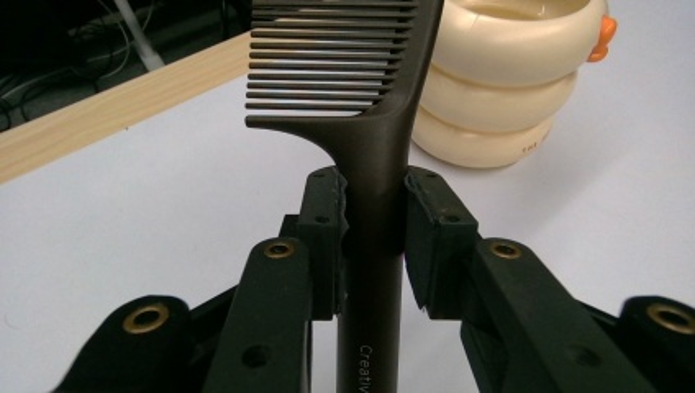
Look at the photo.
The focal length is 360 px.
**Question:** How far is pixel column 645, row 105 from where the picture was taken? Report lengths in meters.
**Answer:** Approximately 0.270m.

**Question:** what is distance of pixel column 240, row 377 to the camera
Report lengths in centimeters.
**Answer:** Its depth is about 4.7cm.

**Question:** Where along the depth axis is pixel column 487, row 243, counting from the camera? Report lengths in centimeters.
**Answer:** Roughly 7.6cm from the viewpoint.

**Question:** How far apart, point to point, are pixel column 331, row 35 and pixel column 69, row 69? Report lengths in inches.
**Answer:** My estimate is 67.5in.

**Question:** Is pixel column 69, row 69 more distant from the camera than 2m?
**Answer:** No

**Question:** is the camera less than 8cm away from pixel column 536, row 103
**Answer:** No

